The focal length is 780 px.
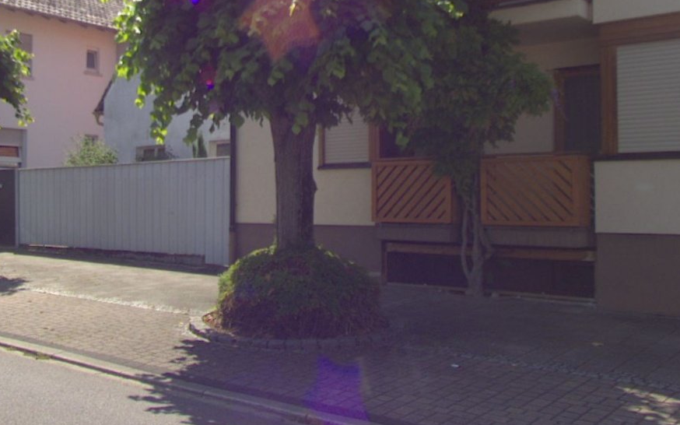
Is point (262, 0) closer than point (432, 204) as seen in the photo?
Yes

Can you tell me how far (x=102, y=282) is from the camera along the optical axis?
38.9 ft

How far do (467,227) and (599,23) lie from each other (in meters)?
3.11

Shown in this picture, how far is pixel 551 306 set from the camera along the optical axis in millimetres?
9793

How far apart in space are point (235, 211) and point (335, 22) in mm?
6618

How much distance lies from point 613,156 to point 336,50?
13.3ft

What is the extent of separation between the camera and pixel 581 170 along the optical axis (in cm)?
977

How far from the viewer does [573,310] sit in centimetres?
967

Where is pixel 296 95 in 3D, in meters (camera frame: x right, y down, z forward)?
(-0.48, -1.24, 8.43)

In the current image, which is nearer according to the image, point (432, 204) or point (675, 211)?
point (675, 211)

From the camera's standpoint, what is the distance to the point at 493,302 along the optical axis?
10.2m

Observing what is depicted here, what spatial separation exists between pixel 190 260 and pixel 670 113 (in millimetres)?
8080

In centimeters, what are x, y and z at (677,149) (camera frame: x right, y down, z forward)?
(382, -72, 964)

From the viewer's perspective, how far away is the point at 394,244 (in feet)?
38.4

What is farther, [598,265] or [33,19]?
[33,19]

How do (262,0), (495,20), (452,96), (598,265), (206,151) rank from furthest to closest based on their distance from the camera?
(206,151) > (598,265) > (495,20) > (452,96) > (262,0)

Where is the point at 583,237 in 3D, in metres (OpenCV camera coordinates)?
(2.85, 0.28, 9.89)

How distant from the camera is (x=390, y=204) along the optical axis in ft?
36.9

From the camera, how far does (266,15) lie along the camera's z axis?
7.71 metres

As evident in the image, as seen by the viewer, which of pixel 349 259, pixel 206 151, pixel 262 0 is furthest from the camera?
pixel 206 151

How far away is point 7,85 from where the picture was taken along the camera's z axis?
13438 millimetres

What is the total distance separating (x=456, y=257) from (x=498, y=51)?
3785mm

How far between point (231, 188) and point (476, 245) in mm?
4395
